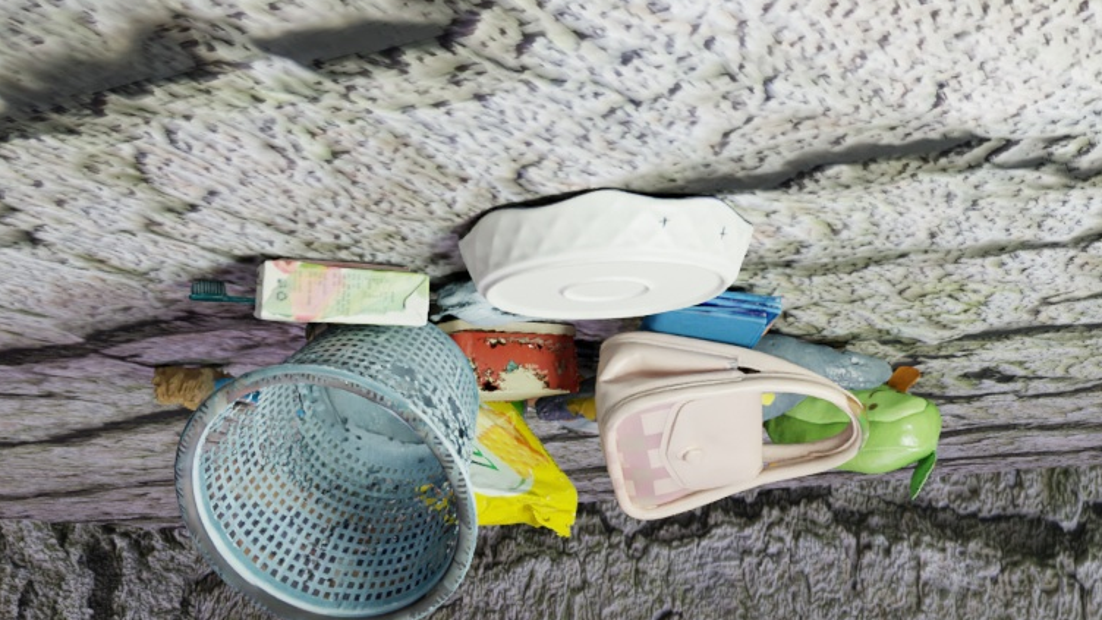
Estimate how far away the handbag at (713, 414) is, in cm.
119.0
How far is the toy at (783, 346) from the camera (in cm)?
130.7
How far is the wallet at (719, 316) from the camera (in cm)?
115.0
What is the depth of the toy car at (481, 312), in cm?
107.4
